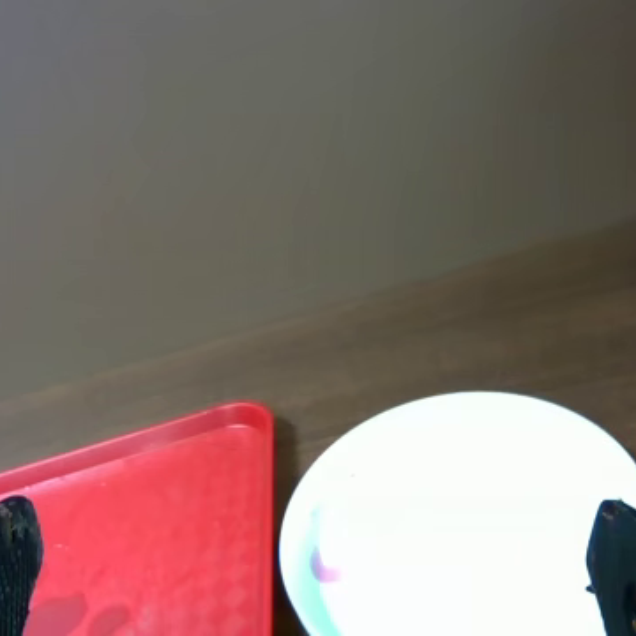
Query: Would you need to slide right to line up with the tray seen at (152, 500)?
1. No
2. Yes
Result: 1
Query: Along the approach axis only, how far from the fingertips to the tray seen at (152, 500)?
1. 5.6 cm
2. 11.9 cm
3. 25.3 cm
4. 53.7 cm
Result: 3
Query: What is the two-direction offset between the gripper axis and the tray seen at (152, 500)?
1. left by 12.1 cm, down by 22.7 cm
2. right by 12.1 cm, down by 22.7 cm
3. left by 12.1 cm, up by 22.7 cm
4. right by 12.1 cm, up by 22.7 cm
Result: 1
